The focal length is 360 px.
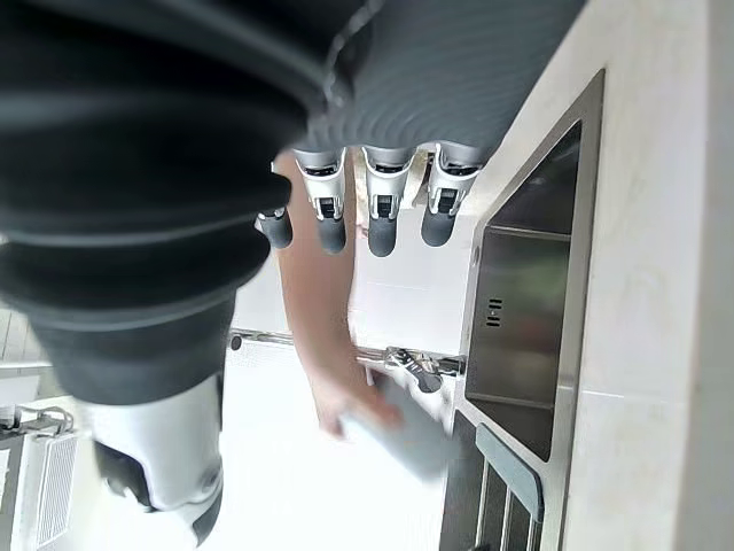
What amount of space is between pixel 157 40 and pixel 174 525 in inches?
3.15

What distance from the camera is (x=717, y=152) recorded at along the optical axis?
0.172 meters

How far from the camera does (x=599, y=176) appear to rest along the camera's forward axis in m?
0.266

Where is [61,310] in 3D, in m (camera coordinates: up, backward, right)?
(-0.002, -0.046, -0.036)

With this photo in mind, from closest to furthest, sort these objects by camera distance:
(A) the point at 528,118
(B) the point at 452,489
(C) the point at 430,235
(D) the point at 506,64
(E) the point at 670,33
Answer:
1. (D) the point at 506,64
2. (C) the point at 430,235
3. (E) the point at 670,33
4. (A) the point at 528,118
5. (B) the point at 452,489

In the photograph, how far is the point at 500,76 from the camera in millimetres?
67

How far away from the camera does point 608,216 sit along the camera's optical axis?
0.249 m

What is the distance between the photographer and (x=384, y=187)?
0.138 metres

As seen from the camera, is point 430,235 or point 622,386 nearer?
point 430,235

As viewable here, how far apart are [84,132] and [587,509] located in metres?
0.300

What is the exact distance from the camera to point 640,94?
0.742 feet

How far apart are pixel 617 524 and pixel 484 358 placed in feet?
1.202

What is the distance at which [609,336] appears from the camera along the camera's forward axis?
0.758 feet

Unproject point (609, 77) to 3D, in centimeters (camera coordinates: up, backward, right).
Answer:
(16.4, -26.8, 19.6)

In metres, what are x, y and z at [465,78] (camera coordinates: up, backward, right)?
(0.041, -0.067, 0.022)

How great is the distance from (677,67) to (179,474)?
294 mm

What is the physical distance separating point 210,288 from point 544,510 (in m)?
0.340

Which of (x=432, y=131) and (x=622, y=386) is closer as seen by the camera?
(x=432, y=131)

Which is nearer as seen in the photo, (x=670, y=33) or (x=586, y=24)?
(x=670, y=33)

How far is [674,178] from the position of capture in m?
0.188

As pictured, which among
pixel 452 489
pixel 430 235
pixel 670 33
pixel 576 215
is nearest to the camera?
pixel 430 235

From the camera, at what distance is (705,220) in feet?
0.566

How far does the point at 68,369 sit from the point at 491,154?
0.119m
